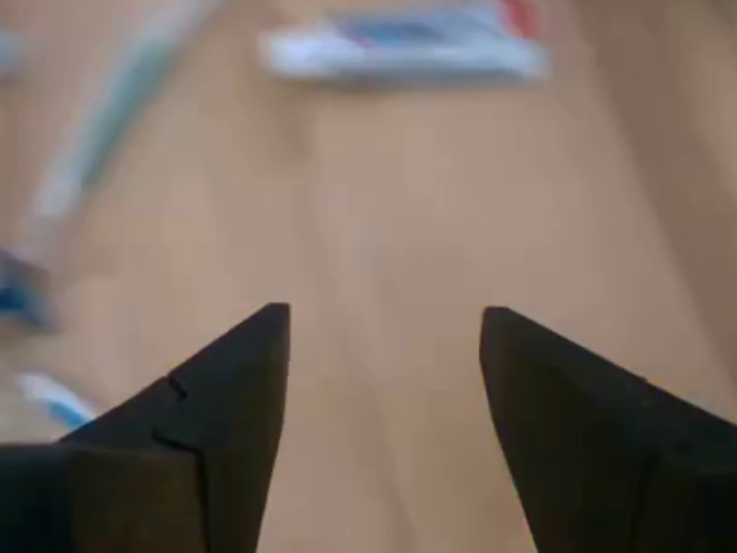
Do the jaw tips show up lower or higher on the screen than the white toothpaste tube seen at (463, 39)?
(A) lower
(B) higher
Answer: A
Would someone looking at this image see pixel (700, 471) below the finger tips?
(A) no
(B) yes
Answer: B
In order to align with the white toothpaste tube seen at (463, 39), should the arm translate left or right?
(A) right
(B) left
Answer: A
